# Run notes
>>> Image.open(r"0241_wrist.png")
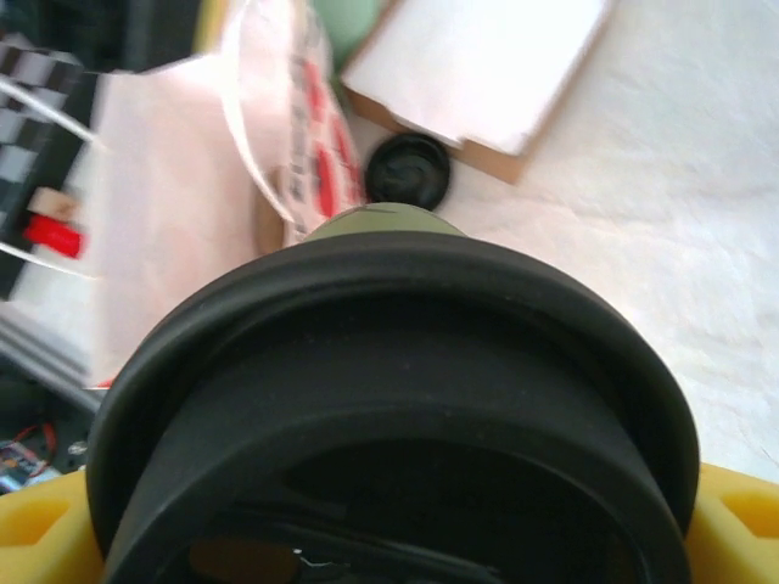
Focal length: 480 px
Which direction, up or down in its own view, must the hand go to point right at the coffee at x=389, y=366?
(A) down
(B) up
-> B
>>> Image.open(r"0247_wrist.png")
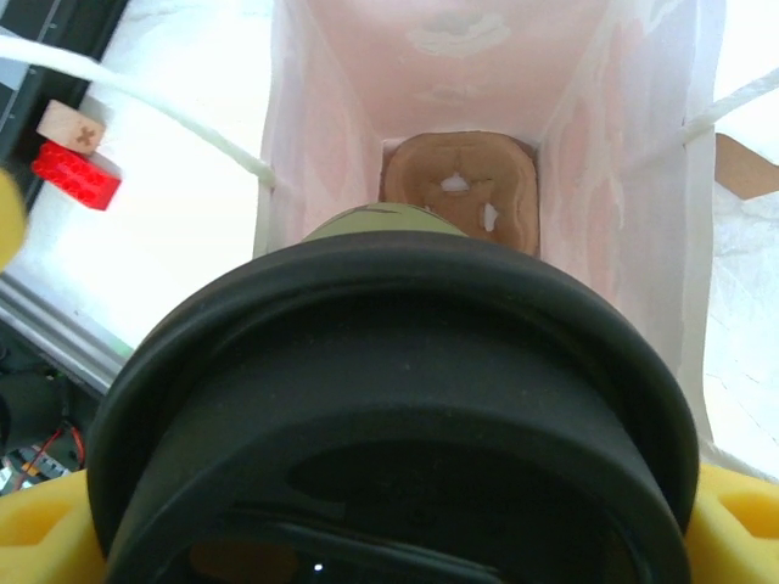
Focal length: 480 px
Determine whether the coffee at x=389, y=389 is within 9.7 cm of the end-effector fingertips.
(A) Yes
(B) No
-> A
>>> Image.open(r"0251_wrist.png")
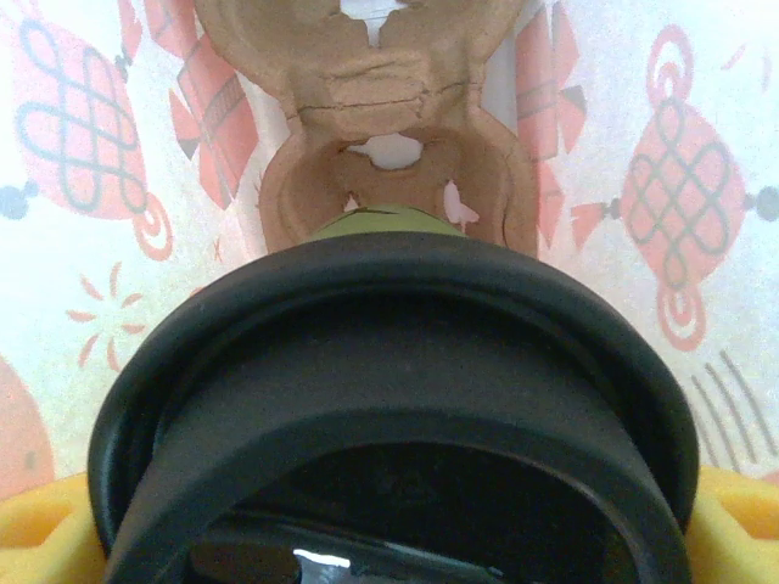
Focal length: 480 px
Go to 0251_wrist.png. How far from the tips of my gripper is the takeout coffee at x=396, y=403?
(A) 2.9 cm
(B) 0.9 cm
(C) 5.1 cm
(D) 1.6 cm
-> C
